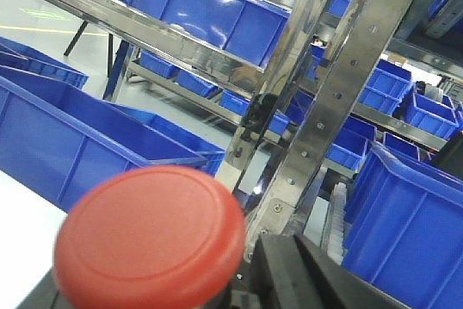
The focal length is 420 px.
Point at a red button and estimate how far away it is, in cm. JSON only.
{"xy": [150, 245], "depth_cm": 7.7}
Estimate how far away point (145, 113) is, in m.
1.487
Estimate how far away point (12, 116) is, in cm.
83.8
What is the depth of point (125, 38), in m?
0.789
